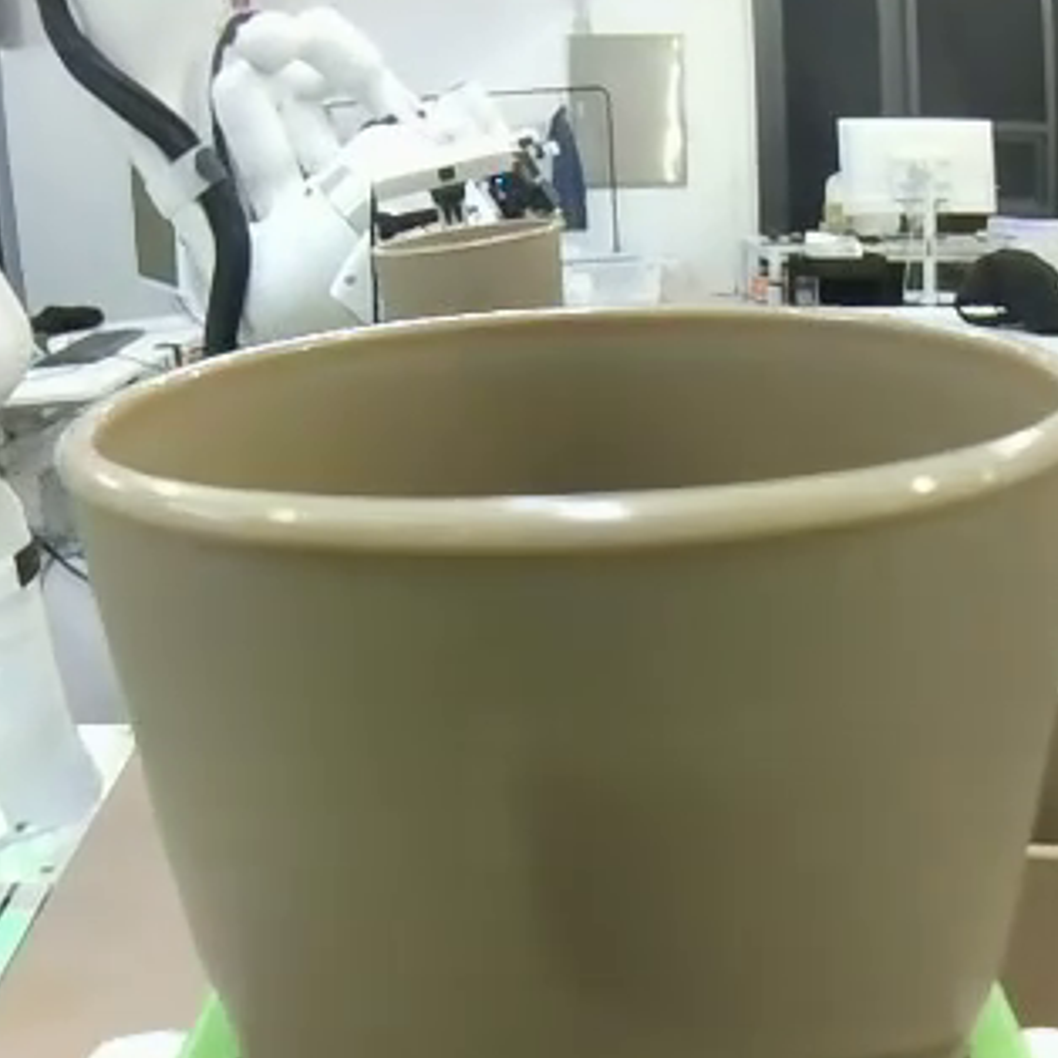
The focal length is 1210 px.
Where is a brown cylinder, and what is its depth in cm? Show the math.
Pixel: (500, 264)
Endpoints: (376, 277), (561, 262)
Size in the image = sqrt((561 - 376)^2 + (277 - 262)^2) = 186 px
True size: about 8.2 cm
Distance from the camera = focal length * true size / size in the image = 1210 * 8.2 / 186 = 53.3 cm
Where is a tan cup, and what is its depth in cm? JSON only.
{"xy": [591, 769], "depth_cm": 6.5}
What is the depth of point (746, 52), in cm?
596.7
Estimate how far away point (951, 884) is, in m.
0.08
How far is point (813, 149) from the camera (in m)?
6.14
